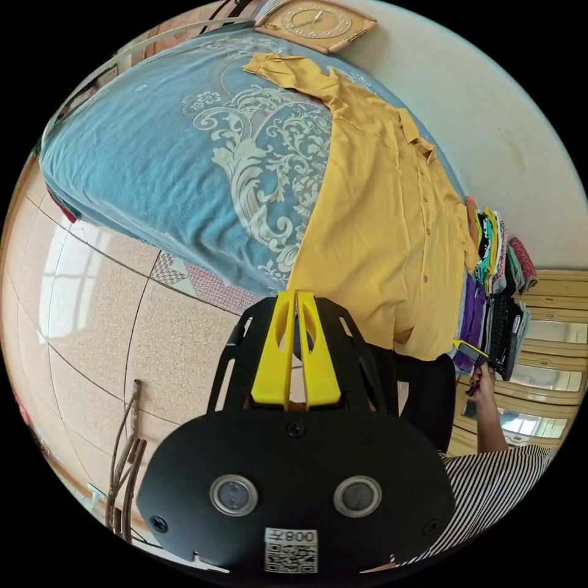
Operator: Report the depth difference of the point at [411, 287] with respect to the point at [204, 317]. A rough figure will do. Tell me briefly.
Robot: Depth difference is -13 in.
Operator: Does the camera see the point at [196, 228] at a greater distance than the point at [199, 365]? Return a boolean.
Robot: False
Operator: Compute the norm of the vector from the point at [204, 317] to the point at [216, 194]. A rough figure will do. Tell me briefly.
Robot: Roughly 22 in in a straight line.
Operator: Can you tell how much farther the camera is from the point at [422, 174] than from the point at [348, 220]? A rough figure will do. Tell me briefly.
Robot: The point at [422, 174] is 4 in farther back.
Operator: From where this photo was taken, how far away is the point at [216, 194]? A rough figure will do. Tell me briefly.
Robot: I'd estimate 5 in.
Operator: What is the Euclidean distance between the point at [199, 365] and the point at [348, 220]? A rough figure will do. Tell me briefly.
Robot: approx 27 in
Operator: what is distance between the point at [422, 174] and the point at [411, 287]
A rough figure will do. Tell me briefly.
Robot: About 13 in.
